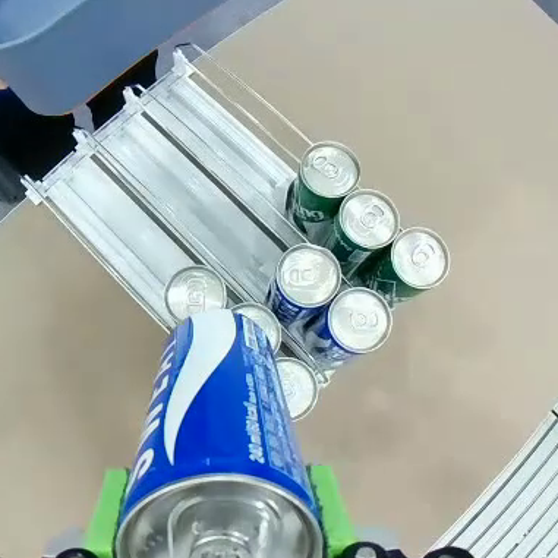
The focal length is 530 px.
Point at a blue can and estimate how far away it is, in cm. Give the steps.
Pixel: (355, 325)
Endpoints: (328, 306), (369, 350)
Span in pixels = sqrt((369 - 328)^2 + (350 - 306)^2) = 60 px
True span ≈ 4.7 cm
Depth = focal length * true span / span in pixels = 530 * 4.7 / 60 = 41.5 cm
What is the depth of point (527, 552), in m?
0.629
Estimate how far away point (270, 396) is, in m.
0.155
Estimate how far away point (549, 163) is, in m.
0.562
